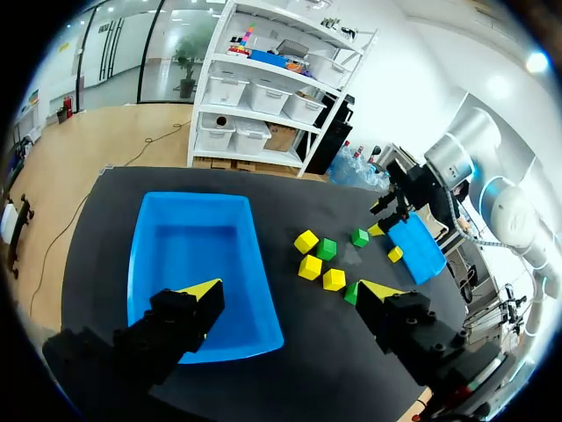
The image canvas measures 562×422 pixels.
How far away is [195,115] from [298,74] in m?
0.823

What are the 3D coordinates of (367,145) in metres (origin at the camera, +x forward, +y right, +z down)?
(2.341, 1.110, -0.989)

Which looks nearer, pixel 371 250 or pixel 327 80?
pixel 371 250

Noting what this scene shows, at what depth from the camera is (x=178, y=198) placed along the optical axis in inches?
9.45

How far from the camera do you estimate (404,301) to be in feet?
0.215

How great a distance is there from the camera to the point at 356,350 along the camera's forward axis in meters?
0.248

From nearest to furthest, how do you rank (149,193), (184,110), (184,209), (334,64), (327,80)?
(149,193) → (184,209) → (334,64) → (327,80) → (184,110)

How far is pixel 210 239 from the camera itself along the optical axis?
0.290 metres

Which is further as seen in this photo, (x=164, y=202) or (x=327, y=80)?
(x=327, y=80)

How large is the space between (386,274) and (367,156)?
8.199ft

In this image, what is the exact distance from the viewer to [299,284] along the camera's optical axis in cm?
30.5

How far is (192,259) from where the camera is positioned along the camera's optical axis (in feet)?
0.832

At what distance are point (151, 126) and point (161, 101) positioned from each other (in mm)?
862

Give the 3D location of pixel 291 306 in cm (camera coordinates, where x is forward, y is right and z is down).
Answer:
(27.2, 0.4, 14.7)

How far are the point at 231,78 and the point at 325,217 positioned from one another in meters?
1.229

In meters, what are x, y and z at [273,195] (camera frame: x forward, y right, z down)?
(0.430, -0.037, -0.045)

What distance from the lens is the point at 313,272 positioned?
0.999ft

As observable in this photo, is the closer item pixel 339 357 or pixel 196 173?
pixel 339 357

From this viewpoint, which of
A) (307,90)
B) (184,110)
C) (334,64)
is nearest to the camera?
(334,64)

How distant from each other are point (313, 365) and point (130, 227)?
0.375 meters

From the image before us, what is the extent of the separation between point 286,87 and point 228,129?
29.69 inches

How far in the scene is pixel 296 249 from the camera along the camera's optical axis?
0.355 meters

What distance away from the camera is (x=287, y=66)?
1.121 m
